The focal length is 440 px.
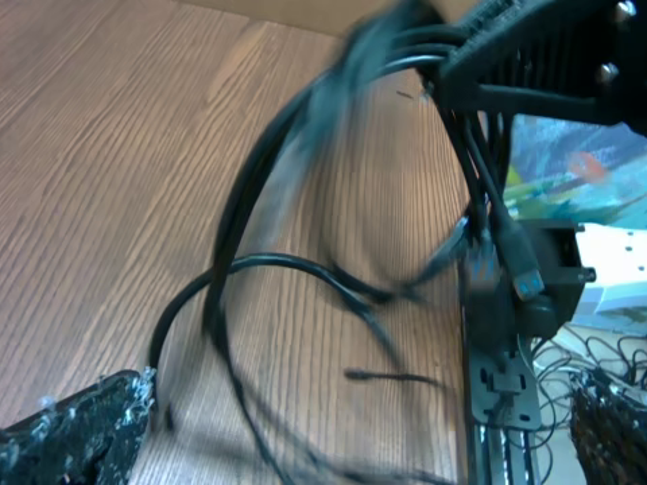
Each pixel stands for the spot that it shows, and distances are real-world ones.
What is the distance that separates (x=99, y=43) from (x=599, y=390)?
0.805 meters

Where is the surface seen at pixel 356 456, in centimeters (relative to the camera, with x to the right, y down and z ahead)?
(3.0, 19.1, 38.9)

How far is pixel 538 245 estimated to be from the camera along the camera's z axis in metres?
0.338

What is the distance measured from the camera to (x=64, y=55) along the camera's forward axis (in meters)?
0.670

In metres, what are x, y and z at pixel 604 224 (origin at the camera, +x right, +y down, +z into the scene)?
(0.756, -0.049, 1.108)

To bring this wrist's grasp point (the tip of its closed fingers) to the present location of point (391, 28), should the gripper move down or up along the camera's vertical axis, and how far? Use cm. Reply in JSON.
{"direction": "up", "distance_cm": 10.6}

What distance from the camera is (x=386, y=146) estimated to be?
2.103ft

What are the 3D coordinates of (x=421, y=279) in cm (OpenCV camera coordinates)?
(11.6, 4.4, 50.9)

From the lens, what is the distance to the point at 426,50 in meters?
0.148

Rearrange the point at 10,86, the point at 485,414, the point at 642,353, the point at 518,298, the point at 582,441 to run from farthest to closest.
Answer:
the point at 642,353 → the point at 10,86 → the point at 485,414 → the point at 518,298 → the point at 582,441

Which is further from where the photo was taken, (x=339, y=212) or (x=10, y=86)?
(x=10, y=86)

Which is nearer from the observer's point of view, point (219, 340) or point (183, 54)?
point (219, 340)

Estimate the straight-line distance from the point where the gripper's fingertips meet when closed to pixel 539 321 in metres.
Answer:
0.293

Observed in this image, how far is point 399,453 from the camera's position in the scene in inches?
15.49

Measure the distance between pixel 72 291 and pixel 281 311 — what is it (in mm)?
204

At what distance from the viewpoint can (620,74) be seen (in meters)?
0.147

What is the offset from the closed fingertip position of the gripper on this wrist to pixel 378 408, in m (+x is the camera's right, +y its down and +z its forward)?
(0.044, 0.126, 0.321)

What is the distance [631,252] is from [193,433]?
0.392 m

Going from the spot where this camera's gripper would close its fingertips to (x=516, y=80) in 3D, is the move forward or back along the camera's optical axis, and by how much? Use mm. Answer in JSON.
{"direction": "forward", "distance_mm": 60}

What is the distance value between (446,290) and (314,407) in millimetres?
204

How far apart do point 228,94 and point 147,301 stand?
34.9cm

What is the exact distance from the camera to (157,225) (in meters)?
0.511

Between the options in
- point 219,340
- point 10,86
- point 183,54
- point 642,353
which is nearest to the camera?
point 219,340

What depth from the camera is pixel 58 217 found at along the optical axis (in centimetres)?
50.2

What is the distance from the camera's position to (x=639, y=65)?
0.472 feet

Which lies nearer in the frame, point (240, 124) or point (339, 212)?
point (339, 212)
